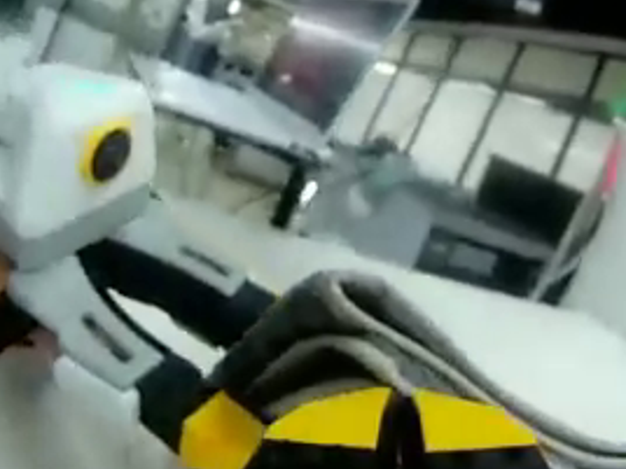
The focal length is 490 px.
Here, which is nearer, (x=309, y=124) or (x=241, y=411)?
(x=241, y=411)

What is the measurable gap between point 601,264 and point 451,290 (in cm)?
238.8

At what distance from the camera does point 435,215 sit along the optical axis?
7.442 feet

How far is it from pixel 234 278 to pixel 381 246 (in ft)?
7.408

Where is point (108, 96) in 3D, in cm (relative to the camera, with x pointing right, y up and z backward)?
(-7.6, 4.7, -16.7)

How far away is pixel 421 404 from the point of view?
0.349ft

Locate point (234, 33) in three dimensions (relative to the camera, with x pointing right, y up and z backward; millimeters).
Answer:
(-810, 1929, -4548)

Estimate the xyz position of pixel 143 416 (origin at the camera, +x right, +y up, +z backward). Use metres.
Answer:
(-0.059, -0.063, -0.157)

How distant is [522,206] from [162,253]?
3599 millimetres

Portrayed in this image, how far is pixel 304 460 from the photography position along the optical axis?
8.2cm

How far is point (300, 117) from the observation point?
712mm

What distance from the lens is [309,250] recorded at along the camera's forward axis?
68.1 cm

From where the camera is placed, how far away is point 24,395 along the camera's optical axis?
217 millimetres

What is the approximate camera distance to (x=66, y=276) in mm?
178

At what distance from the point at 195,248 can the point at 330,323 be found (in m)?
0.097

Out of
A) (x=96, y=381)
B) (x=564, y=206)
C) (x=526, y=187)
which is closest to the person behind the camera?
(x=96, y=381)

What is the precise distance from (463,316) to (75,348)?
0.617m

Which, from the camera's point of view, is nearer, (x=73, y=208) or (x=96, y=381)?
(x=73, y=208)

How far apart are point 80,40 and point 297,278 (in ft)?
11.348

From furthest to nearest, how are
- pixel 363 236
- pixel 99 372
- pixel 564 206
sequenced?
1. pixel 564 206
2. pixel 363 236
3. pixel 99 372

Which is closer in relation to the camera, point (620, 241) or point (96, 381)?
point (96, 381)

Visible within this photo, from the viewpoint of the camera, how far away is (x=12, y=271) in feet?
0.558

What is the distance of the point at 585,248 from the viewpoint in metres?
2.733
